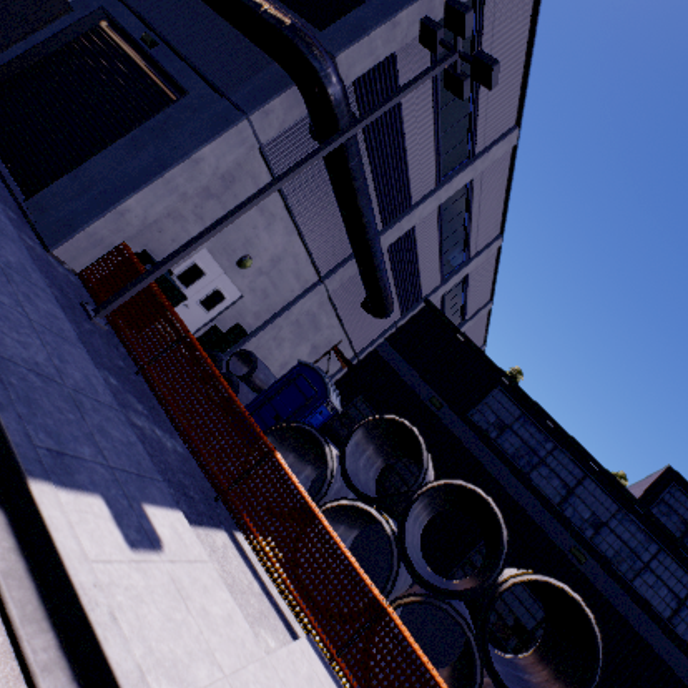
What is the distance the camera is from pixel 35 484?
4.71 m

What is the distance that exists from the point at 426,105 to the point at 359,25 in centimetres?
416

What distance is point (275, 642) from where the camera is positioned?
743 centimetres

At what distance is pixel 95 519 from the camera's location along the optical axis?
5.23 metres

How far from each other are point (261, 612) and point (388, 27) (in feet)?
40.5

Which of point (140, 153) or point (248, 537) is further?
point (140, 153)

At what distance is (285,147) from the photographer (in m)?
13.3

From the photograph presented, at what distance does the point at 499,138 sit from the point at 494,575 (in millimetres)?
16124

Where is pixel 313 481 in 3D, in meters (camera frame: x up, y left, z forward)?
(-4.40, 0.95, 18.19)

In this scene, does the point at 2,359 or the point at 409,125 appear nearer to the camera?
the point at 2,359

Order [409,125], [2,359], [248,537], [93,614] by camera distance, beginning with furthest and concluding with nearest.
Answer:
[409,125] → [248,537] → [2,359] → [93,614]

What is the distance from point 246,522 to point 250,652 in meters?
3.08

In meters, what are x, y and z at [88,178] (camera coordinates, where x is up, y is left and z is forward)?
(3.80, 5.73, 12.02)

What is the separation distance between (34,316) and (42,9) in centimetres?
805

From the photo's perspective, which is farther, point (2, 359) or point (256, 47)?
point (256, 47)

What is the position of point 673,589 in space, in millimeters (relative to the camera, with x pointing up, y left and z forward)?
(-6847, -9384, 15373)

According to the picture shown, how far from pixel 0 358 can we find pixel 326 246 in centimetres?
1292

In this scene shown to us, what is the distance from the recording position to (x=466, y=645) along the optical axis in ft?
43.7

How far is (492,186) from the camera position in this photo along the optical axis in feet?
74.6

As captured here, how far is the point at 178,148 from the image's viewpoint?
1160 centimetres

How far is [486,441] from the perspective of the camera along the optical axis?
17.6 meters

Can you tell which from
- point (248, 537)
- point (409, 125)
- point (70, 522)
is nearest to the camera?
point (70, 522)

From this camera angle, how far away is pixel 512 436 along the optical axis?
1762 centimetres
